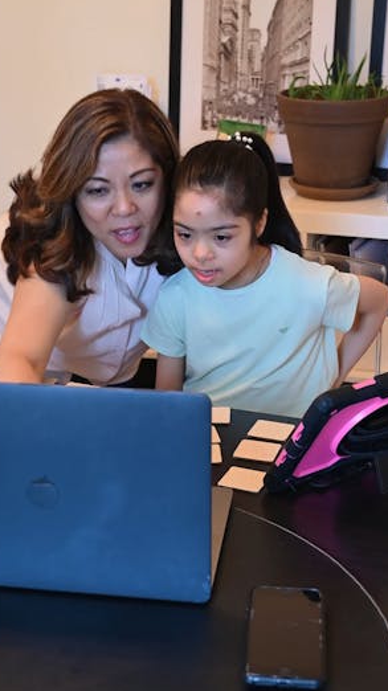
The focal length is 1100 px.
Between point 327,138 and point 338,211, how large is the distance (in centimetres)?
18

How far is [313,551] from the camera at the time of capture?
4.25 feet

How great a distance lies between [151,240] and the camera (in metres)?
1.89

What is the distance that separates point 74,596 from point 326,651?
0.95 ft

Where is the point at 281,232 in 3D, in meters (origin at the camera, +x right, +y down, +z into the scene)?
(0.15, -0.20, 1.95)

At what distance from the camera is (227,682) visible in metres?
1.06

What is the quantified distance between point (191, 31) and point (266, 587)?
205 centimetres

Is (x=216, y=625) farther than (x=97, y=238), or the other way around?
(x=97, y=238)

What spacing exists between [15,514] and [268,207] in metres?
0.92

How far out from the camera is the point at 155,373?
7.36ft

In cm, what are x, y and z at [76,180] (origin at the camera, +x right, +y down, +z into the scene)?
(-19, -26, 175)

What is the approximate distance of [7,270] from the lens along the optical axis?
6.71 feet

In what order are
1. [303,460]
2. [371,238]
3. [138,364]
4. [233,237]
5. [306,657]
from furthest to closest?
1. [371,238]
2. [138,364]
3. [233,237]
4. [303,460]
5. [306,657]

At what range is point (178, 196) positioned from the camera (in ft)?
5.85

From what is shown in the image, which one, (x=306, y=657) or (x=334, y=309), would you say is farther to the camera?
(x=334, y=309)

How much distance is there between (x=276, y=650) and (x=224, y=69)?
2101mm

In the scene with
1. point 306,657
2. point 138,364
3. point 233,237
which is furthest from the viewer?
point 138,364

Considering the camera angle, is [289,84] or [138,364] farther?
[289,84]

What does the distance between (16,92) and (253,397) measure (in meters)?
1.63

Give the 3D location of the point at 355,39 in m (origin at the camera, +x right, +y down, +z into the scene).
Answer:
(0.41, -0.77, 2.82)

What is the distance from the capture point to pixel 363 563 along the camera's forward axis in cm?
127

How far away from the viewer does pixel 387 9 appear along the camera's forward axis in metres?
2.74

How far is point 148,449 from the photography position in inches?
43.5
